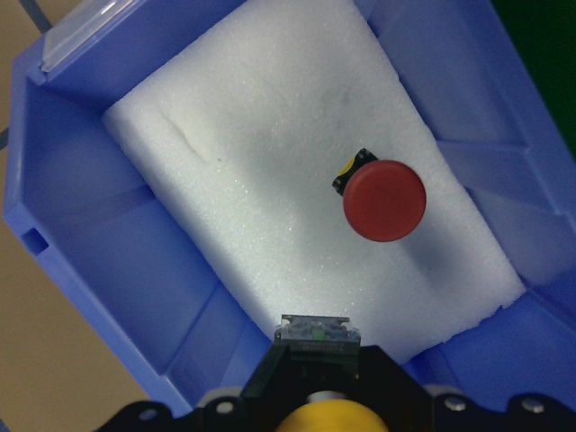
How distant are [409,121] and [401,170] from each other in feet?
0.273

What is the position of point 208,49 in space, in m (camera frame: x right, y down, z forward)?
(-0.050, -0.103, 0.256)

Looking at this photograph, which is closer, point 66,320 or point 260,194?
point 260,194

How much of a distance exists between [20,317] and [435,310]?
323 mm

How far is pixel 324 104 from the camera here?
0.258 meters

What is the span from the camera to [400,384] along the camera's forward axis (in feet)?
0.396

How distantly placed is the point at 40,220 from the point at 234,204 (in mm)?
120

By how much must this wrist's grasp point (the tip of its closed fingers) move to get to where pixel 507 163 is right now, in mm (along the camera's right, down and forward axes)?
(80, -81, 18)

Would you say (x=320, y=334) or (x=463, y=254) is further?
(x=463, y=254)

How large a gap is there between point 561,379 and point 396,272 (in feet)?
0.345

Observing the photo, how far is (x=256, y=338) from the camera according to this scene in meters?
0.287

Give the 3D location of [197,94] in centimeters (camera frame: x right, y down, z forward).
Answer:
(-5.8, -7.7, 26.1)

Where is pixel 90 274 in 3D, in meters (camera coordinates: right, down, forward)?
(-0.089, 0.025, 0.186)

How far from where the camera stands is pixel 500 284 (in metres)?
0.278

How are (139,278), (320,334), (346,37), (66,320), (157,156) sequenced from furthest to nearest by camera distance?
1. (66,320)
2. (157,156)
3. (346,37)
4. (139,278)
5. (320,334)

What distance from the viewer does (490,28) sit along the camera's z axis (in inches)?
5.81

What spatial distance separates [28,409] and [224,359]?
23.6 centimetres

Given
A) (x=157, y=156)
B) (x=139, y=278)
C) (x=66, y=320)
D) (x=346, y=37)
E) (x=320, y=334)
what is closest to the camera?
(x=320, y=334)

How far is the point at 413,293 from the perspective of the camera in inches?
11.04

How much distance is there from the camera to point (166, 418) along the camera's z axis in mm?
105

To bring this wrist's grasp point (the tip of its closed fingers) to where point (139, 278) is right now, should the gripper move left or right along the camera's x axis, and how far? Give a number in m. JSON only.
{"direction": "left", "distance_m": 0.090}

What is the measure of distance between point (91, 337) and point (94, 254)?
0.180 meters

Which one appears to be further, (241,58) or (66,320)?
(66,320)

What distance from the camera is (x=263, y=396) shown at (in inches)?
4.51

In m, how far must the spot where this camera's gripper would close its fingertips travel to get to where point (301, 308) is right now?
0.125

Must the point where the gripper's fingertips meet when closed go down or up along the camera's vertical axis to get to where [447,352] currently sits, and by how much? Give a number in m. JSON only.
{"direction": "down", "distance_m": 0.034}

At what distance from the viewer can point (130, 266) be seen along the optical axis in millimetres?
214
